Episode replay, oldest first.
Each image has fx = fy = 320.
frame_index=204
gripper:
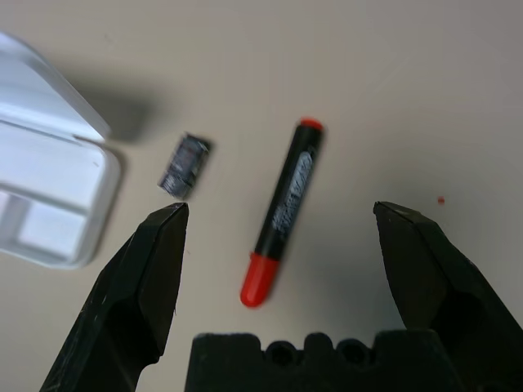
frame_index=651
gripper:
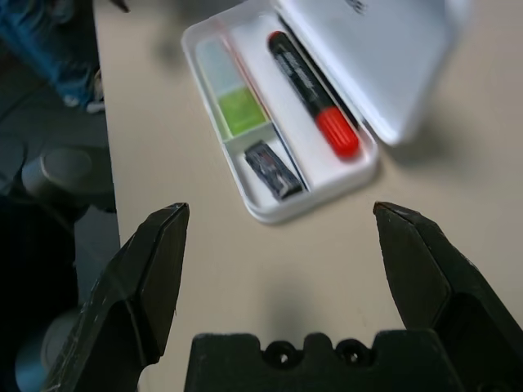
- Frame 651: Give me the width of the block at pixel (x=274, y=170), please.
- The block at pixel (x=274, y=170) has a width of 0.017 meters.
